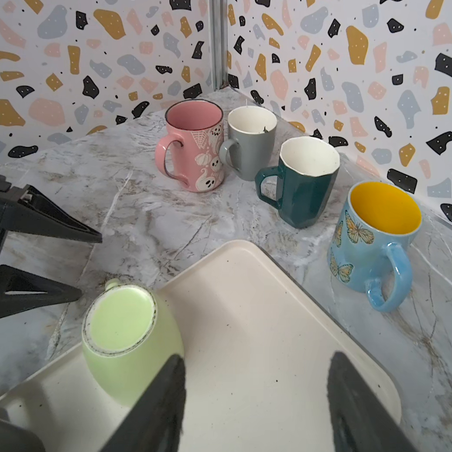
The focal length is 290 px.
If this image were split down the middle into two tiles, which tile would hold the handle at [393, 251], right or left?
right
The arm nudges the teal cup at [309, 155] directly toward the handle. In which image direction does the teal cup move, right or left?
right
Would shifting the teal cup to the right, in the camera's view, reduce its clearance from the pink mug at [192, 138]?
no
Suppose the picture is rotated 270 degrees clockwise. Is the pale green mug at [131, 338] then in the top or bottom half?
bottom
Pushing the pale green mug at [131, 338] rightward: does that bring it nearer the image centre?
yes
